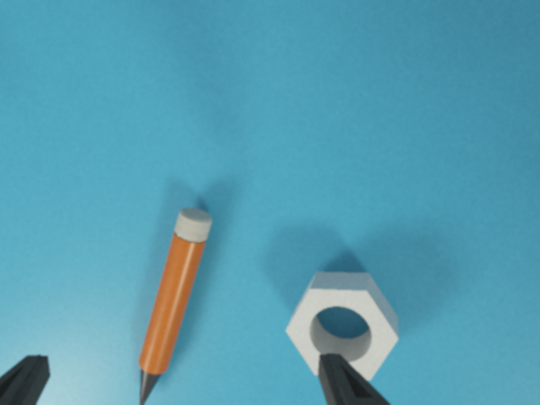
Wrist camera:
### Identify whether the nut located at column 354, row 297 is left or right of the gripper in the image.
1) left
2) right
2

### Along the gripper's pointing direction, would the nut located at column 354, row 297 lie beyond a 71 mm advance?
1) No
2) Yes
1

### How far up or down in the gripper frame must the TCP shift to be aligned with the nut located at column 354, row 297? Use millimetres.
Up: 4 mm.

### From the tips of the fingers, how far forward along the approach axis is the marker located at column 172, row 296?
1) 67 mm
2) 30 mm
3) 20 mm
4) 45 mm
1

### What two moves in the plane normal to the approach direction would put the TCP in line with pixel column 200, row 24?
1) right: 4 mm / down: 107 mm
2) right: 4 mm / up: 107 mm
2

